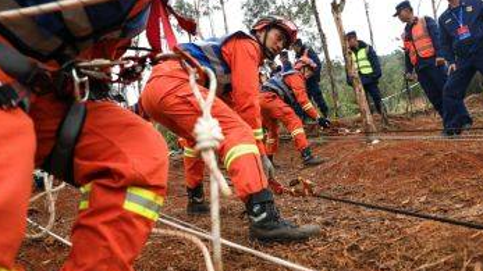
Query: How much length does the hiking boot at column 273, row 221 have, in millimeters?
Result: About 287 millimeters, I think.
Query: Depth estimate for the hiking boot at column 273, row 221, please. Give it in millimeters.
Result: It's about 2112 millimeters away.
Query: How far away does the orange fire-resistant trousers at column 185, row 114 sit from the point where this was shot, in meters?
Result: Depth: 2.365 meters.
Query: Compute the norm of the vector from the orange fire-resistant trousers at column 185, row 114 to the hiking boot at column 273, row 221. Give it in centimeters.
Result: Close to 63.5 centimeters.
